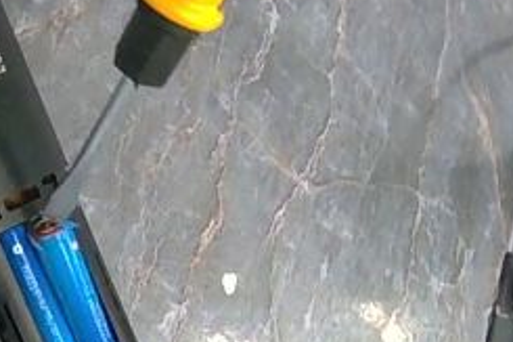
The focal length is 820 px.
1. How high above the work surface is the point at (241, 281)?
It's 0.0 centimetres up.
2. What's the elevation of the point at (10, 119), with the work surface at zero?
Its height is 1.5 centimetres.
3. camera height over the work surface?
The camera is at 17.6 centimetres.
